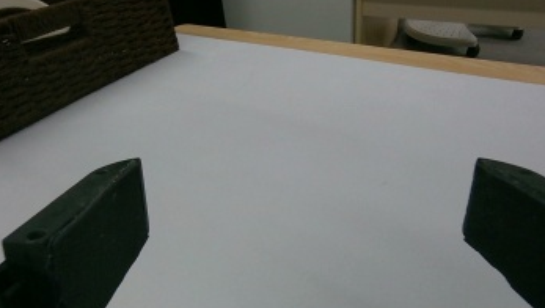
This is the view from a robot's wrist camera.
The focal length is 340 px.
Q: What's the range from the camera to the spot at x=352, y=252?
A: 9.2 in
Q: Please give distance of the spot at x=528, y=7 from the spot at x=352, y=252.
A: 53.4 in
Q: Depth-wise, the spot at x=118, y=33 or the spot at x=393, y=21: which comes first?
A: The spot at x=118, y=33
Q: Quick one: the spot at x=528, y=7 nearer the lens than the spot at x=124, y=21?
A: No
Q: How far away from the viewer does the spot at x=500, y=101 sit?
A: 13.8 in
